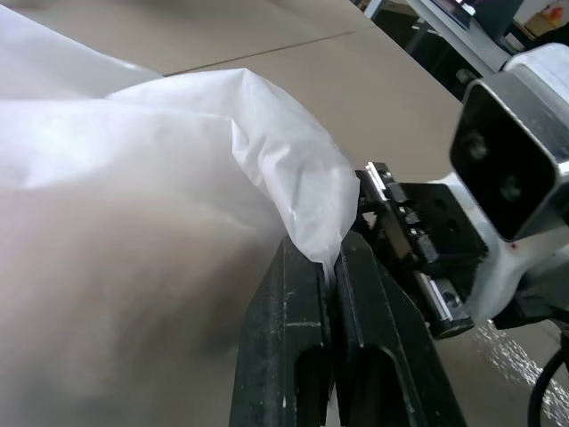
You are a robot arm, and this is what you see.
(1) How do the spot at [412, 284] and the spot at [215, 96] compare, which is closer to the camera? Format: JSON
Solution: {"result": "spot at [215, 96]"}
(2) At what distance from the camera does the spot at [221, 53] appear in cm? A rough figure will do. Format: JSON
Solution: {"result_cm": 28}
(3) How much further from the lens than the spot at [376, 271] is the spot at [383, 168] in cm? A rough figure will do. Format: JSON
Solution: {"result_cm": 8}
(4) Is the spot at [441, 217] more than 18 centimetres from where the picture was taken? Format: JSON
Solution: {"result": false}
